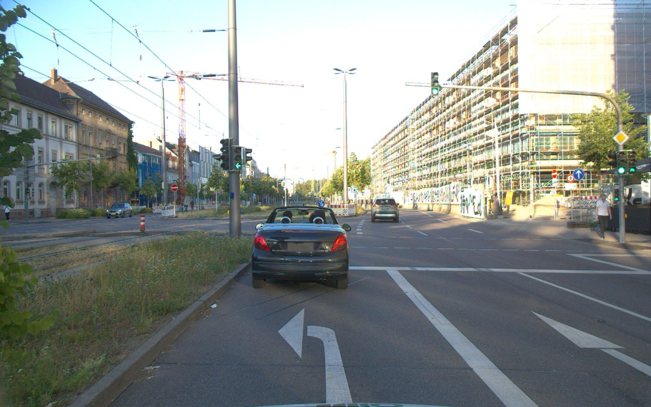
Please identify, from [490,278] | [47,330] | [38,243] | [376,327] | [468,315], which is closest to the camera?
[47,330]

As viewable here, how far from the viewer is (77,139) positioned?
72.7 metres

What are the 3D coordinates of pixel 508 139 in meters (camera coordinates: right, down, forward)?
(21.10, -6.87, 64.96)

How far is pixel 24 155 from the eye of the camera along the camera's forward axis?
169 inches

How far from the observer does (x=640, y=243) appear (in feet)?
64.2

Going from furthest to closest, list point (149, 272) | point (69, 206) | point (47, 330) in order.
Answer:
point (69, 206) > point (149, 272) > point (47, 330)

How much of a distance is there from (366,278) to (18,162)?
7.30m

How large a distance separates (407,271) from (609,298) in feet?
13.3

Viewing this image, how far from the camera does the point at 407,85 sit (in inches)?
800

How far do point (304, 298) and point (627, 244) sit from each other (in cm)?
1553

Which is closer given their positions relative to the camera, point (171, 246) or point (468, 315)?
point (468, 315)

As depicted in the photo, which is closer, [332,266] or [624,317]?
[624,317]

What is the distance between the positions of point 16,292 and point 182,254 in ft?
21.7

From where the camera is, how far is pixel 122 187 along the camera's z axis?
79975mm

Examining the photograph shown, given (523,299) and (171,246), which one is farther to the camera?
(171,246)

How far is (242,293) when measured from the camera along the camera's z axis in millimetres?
8760

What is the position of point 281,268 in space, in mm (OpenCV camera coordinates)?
(-800, 1064, 8932)

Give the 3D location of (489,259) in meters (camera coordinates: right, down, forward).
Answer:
(4.16, 1.48, 14.40)

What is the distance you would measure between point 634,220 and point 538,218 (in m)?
13.4

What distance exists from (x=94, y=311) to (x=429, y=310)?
446 cm

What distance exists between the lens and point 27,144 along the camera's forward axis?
4.46 m

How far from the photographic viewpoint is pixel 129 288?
7.29 m

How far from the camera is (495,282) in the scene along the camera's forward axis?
10.3 m
